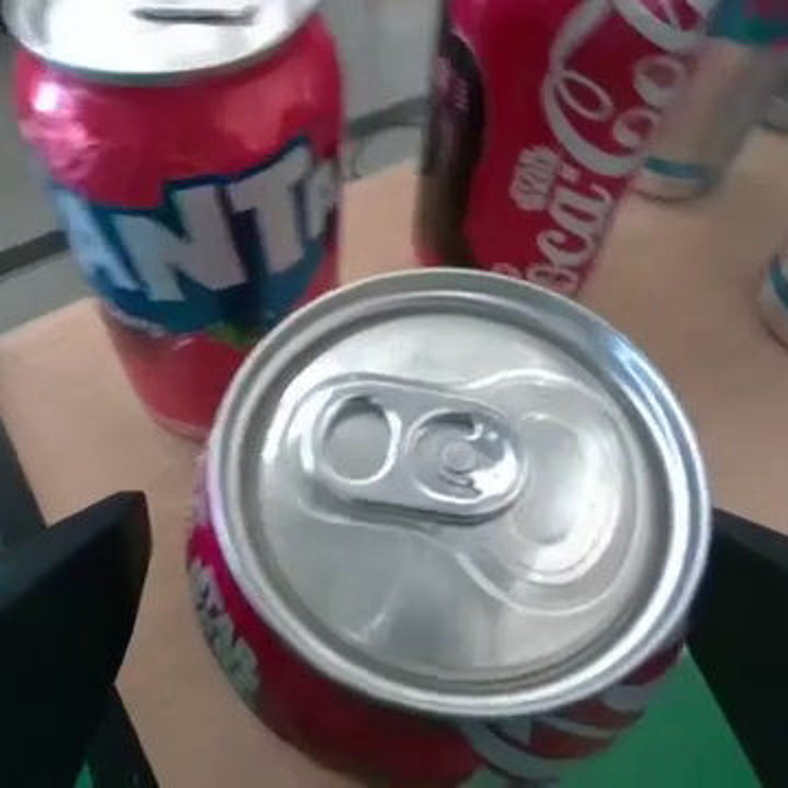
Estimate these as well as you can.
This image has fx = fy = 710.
If depth is the z coordinate along the optical axis, pointing away from the lens, is the depth of the red Coca-Cola can at <454, 526> higher than that of the red Fanta can at <182, 209>? Return JSON.

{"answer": "no"}

Which of the red Fanta can at <182, 209> or the red Coca-Cola can at <454, 526> sits with a smaller gap to the image's lower border? Return JSON.

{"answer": "the red Coca-Cola can"}

Which fits the blank to make this true, farther from or closer to: 'the red Fanta can at <182, 209> is ___ the camera than the red Coca-Cola can at <454, 526>'? Return JSON.

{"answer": "farther from"}

